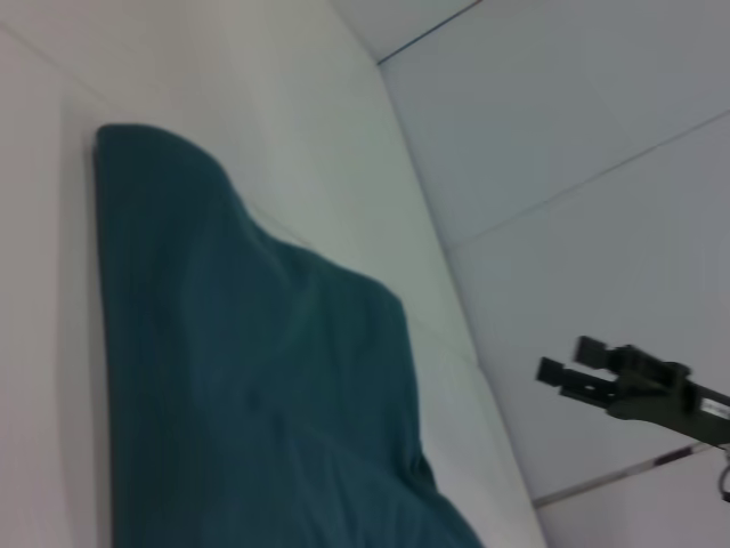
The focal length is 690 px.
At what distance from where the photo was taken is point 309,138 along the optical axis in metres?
0.700

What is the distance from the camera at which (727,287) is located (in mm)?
845

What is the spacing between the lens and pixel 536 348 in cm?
94.1

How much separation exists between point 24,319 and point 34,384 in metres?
0.027

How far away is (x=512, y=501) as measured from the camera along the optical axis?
31.43 inches

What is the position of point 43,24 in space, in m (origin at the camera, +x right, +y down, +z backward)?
(-0.168, -0.137, -0.377)

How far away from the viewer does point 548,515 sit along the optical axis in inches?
34.44

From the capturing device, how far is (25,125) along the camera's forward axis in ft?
1.076

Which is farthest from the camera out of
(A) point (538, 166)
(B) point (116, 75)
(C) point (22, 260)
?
(A) point (538, 166)

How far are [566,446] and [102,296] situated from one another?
714 millimetres

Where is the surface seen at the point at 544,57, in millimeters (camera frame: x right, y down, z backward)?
(278, -329, -1041)

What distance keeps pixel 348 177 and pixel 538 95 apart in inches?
16.38

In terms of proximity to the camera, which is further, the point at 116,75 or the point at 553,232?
the point at 553,232

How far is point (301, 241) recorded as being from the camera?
1.853ft

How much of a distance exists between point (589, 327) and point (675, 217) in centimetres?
17.6

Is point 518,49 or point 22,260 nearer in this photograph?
point 22,260

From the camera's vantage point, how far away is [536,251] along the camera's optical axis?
3.205 ft
